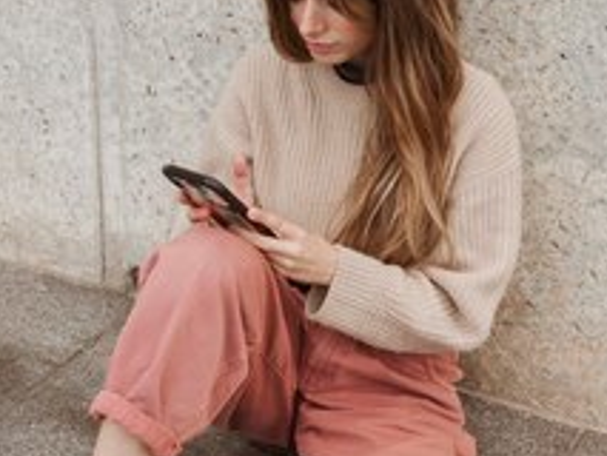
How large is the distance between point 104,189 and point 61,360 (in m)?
0.40

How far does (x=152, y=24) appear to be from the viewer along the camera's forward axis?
2984 mm

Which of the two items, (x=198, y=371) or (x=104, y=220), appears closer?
(x=198, y=371)

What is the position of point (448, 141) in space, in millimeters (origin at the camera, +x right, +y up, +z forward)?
(239, 144, 2313)

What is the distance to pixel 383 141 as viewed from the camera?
7.58 ft

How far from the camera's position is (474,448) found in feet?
8.47

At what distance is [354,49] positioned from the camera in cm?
225

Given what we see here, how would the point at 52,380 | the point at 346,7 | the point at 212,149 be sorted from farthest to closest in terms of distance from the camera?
the point at 52,380 > the point at 212,149 > the point at 346,7

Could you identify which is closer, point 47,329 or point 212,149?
point 212,149

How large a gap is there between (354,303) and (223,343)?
21cm

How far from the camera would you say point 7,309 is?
10.8ft

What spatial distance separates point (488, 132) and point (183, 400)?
0.66 meters

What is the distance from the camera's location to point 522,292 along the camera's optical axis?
2.74m

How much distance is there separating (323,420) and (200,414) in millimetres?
299

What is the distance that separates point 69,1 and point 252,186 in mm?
822

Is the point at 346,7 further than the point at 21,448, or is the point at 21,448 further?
the point at 21,448

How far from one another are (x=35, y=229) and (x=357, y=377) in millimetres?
1222

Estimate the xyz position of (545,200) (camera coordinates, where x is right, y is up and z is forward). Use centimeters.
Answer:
(46, 5, 264)

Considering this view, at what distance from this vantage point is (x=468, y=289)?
2249 mm

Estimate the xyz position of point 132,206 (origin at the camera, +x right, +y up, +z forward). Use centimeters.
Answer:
(-37, 5, 321)

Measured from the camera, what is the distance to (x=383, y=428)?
240 cm

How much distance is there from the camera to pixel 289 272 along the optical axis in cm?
223

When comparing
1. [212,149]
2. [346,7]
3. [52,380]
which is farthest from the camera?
[52,380]
